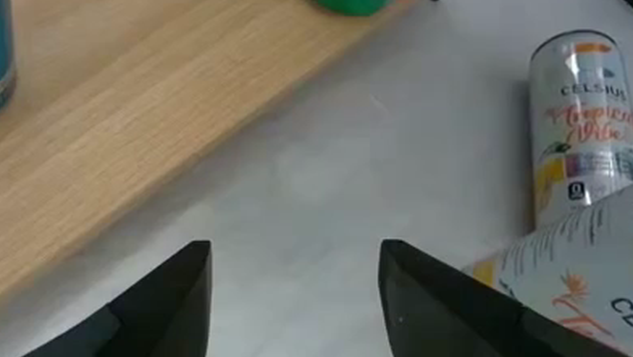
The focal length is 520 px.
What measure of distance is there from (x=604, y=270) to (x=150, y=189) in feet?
0.543

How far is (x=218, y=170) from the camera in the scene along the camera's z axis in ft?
0.860

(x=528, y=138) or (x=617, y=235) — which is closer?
(x=617, y=235)

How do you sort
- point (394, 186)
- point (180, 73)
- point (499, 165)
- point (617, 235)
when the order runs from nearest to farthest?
point (617, 235), point (180, 73), point (394, 186), point (499, 165)

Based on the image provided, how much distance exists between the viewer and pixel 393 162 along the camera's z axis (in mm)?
317

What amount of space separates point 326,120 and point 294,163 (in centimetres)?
4.0

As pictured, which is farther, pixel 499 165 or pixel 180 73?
pixel 499 165

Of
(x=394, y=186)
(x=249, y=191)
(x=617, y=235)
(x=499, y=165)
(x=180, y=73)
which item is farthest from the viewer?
(x=499, y=165)

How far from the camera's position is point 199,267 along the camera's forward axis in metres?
0.089

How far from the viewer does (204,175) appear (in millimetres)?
257

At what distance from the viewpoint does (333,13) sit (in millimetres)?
288

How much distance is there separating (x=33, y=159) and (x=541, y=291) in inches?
7.85

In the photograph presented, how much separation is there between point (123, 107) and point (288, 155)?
10.4 centimetres

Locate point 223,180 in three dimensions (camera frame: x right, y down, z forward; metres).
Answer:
(-0.047, 0.001, 0.260)

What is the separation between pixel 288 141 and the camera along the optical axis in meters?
0.290

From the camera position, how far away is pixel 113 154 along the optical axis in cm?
19.1

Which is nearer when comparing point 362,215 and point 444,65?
point 362,215

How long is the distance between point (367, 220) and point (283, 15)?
117 mm

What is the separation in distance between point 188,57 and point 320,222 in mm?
107

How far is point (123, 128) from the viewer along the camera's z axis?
0.198m

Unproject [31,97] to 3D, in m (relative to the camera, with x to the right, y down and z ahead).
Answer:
(-0.109, -0.031, 0.186)

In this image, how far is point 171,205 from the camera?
241mm

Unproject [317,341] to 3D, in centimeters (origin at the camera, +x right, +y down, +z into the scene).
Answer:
(0.0, 7.5, 24.2)
